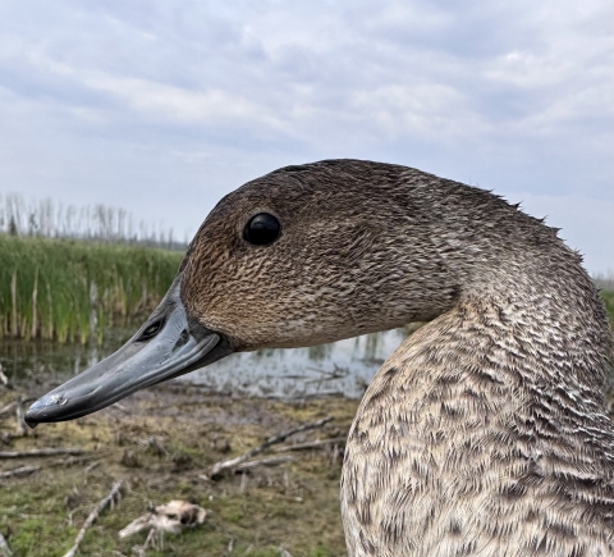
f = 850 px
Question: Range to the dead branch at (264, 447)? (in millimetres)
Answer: Around 2723mm.

